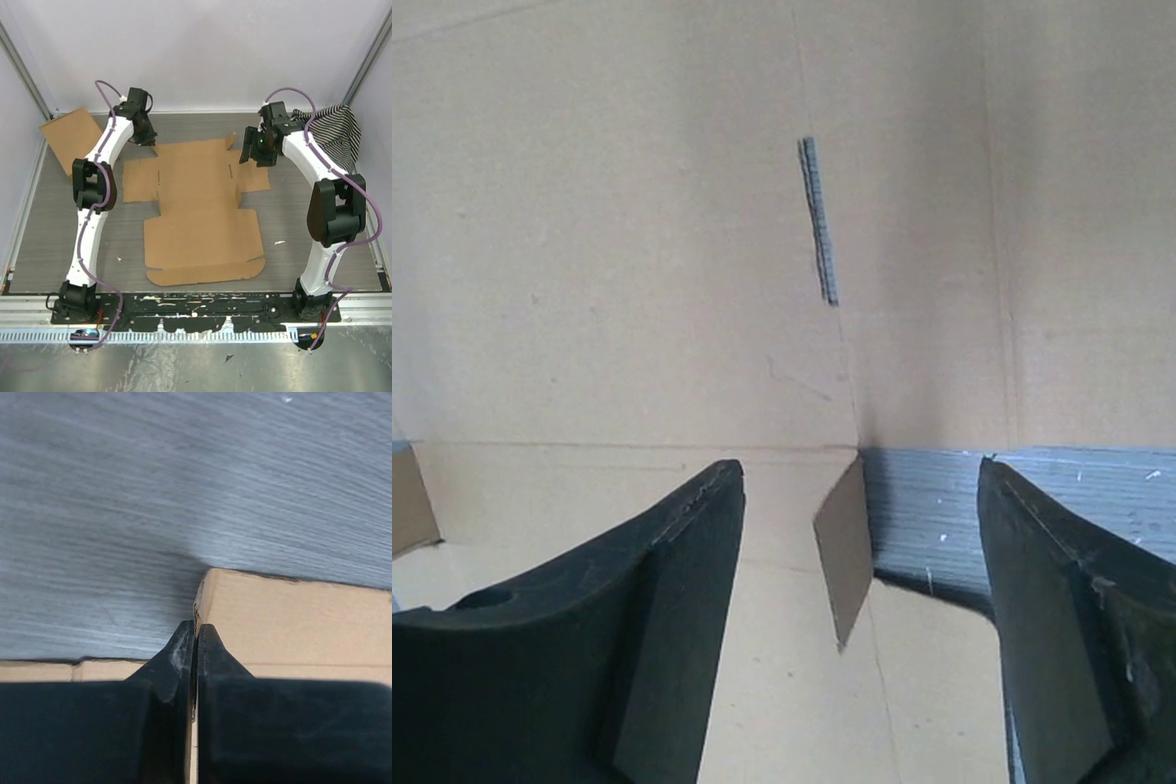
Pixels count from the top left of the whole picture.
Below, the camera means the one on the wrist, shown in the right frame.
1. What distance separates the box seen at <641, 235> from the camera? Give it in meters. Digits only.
0.260
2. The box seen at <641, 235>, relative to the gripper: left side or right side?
left
